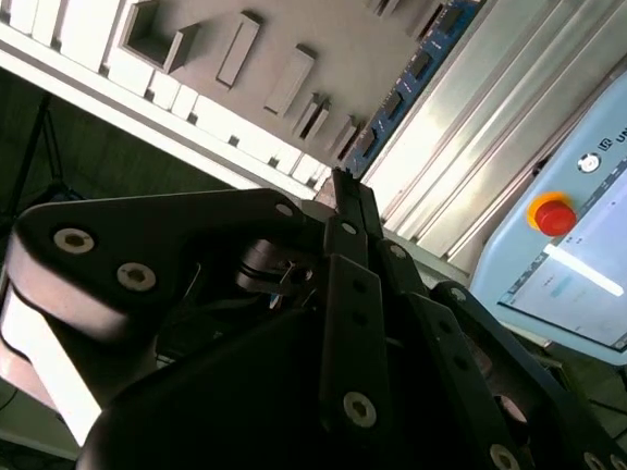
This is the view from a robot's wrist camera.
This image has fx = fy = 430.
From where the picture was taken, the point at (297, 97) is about 35 cm away.
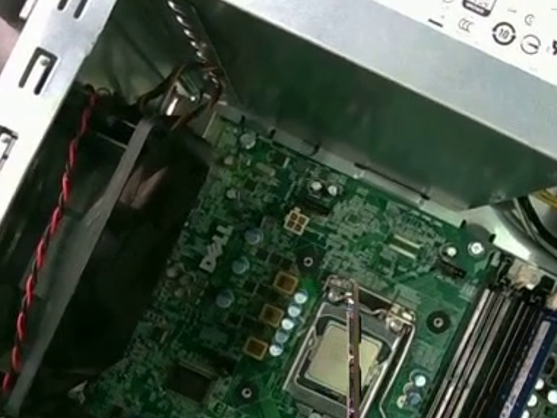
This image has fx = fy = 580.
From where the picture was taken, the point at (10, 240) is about 16 cm away.
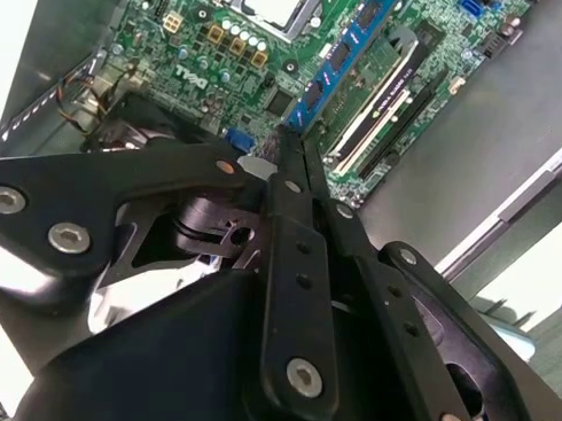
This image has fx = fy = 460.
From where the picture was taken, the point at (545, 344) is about 181 cm away.
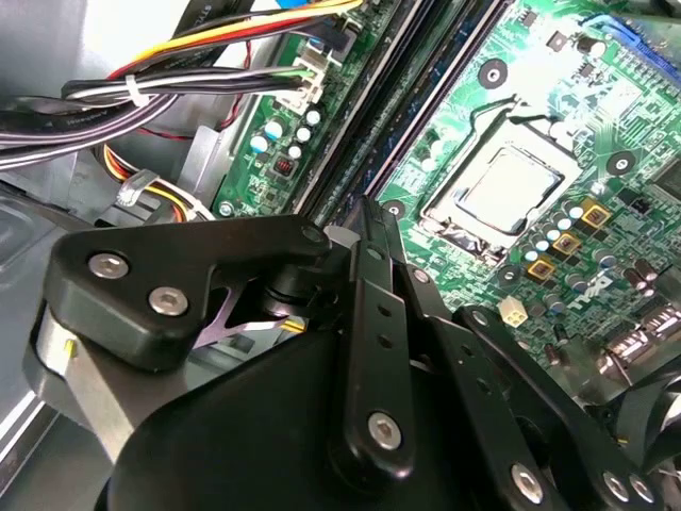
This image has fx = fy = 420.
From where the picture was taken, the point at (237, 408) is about 6 cm away.
